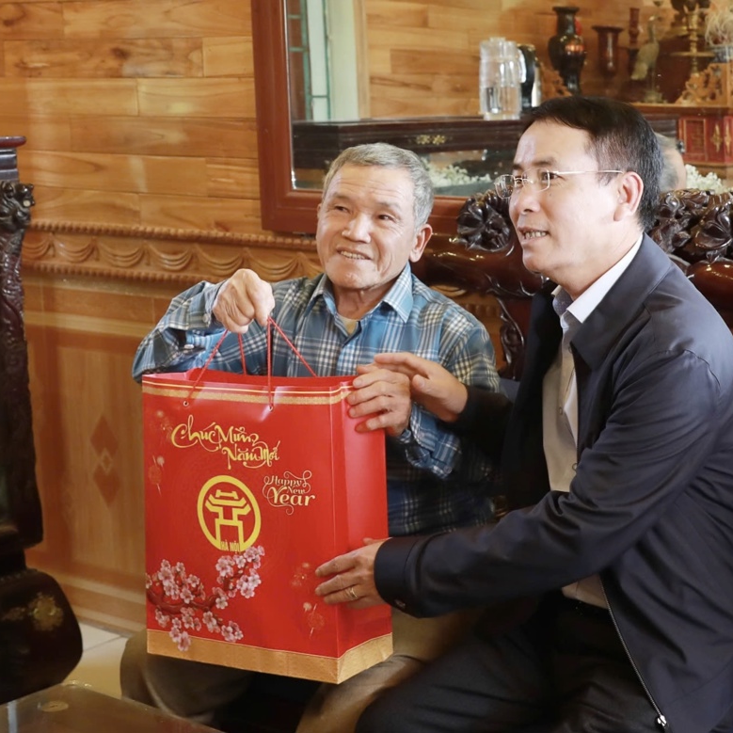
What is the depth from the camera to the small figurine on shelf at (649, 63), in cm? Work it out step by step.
Edge pixels: (653, 15), (659, 102)
Real span parallel to the image plane ≈ 18.1 cm
Span in the image = sqrt((659 - 653)^2 + (102 - 15)^2) = 87 px
Focal length ≈ 1200 px
Distance from the camera = focal length * real span / span in the image = 1200 * 18.1 / 87 = 249.7 cm
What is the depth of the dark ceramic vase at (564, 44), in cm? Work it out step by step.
Edge pixels: (571, 6), (571, 94)
Real span parallel to the image plane ≈ 19.3 cm
Span in the image = 94 - 6 = 88 px
Distance from the camera = focal length * real span / span in the image = 1200 * 19.3 / 88 = 263.2 cm
